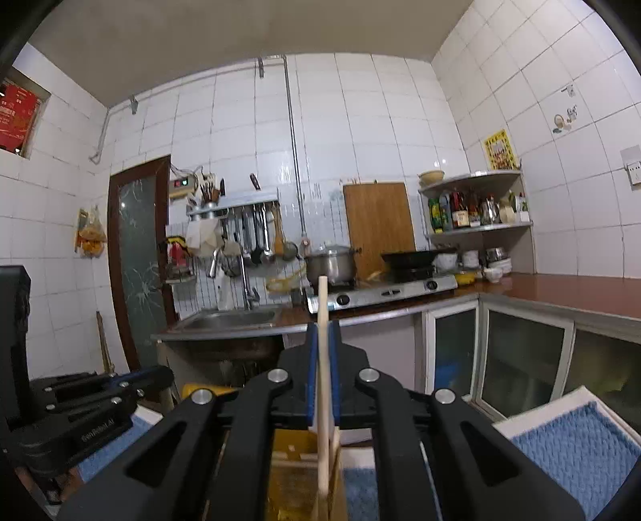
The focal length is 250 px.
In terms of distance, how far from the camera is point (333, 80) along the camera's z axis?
5.017 feet

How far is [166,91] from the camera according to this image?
4.702 feet

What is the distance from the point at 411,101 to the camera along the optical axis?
62.21 inches

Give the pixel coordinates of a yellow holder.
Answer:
(296, 477)

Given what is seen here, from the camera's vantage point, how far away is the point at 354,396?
7.1cm

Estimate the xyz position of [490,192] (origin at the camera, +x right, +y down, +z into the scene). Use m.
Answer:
(1.141, -0.474, 1.325)

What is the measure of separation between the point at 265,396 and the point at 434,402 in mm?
52

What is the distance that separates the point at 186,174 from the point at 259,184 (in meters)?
0.544

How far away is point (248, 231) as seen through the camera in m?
1.431

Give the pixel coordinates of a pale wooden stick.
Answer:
(322, 380)

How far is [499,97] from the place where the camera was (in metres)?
1.032

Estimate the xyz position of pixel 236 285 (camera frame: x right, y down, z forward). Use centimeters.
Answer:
(-51.8, 13.3, 144.4)

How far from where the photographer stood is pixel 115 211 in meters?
1.431

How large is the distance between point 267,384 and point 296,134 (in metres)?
1.708

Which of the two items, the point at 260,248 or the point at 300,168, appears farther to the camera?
the point at 300,168

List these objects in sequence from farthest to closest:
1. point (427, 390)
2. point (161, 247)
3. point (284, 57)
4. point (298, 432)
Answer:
point (284, 57) > point (161, 247) > point (427, 390) > point (298, 432)

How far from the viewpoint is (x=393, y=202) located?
5.039 feet

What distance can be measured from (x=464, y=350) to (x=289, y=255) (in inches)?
43.29

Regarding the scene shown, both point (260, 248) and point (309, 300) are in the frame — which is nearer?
point (309, 300)
